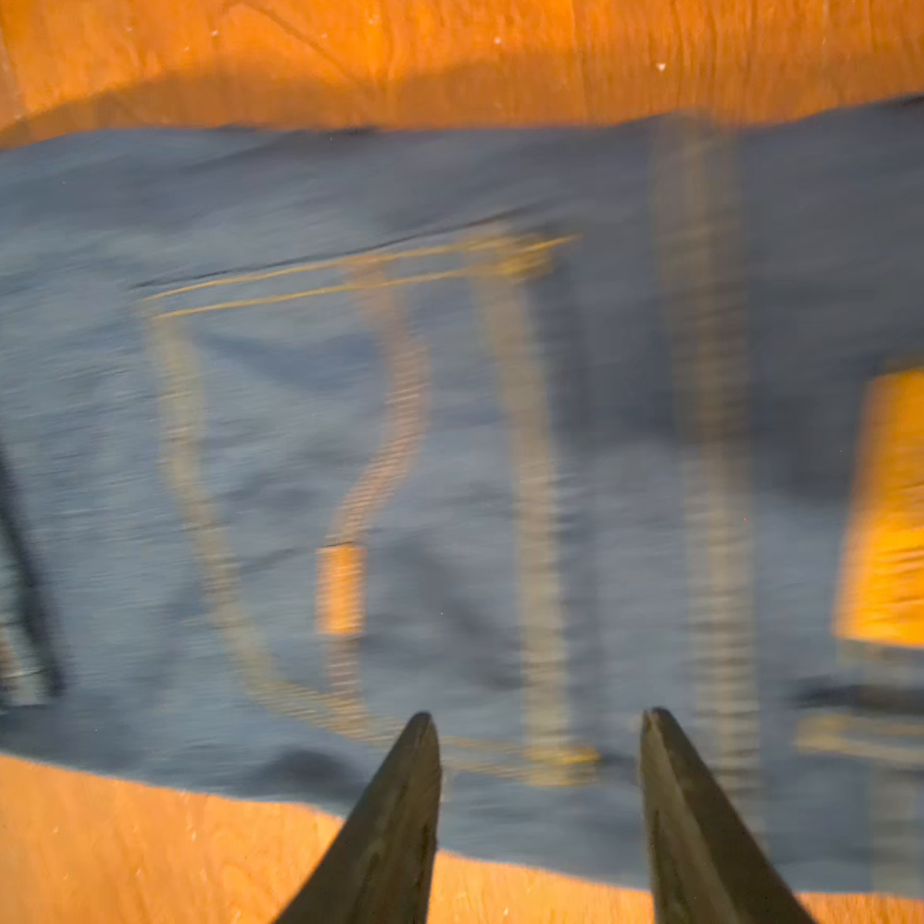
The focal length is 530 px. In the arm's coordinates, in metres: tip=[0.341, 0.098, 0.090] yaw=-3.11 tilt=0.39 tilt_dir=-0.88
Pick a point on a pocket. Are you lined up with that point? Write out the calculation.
Pocket: pixel (357, 416)
Spot straight below the gripper: (586, 587)
Gap right in the image ≈ -0.074 m
Gap up in the image ≈ 0.044 m
Image right, in the arm's axes = (cos(yaw), sin(yaw)) = (cos(-3.11), sin(-3.11)) = (-1.000, -0.032)
Image up, in the arm's axes = (-sin(yaw), cos(yaw)) = (0.032, -1.000)
Move = gap right × image right + gap up × image up = -0.074 × (-1.000, -0.032) + 0.044 × (0.032, -1.000) = (0.075, -0.042) m
New position = tip + move = (0.341, 0.098) + (0.075, -0.042) = (0.416, 0.056) m
Distance to move = √(0.075² + (-0.042)²) = 0.086 m
Lined up (within 0.02 m)? 0.086 ≥ 0.02, so no
